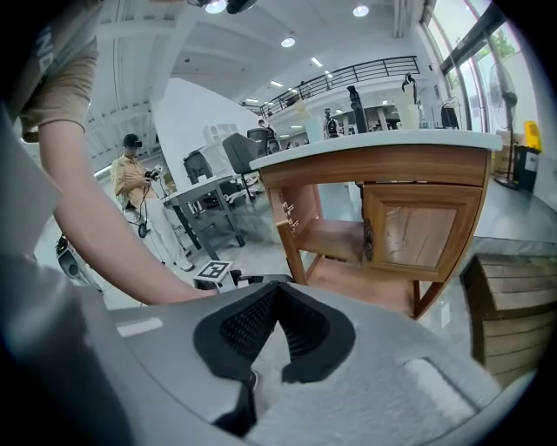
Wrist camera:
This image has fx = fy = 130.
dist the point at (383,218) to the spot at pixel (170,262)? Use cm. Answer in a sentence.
It's about 226.0 cm.
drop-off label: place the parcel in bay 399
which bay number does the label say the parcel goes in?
the label says bay 399.
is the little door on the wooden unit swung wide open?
no, the door is shut.
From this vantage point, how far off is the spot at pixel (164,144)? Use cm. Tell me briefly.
Somewhere near 173.0 cm.
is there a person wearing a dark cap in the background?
yes, someone in a dark cap is standing on the left side.
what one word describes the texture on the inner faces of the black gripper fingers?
bumpy
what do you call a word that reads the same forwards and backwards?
it's called a palindrome.
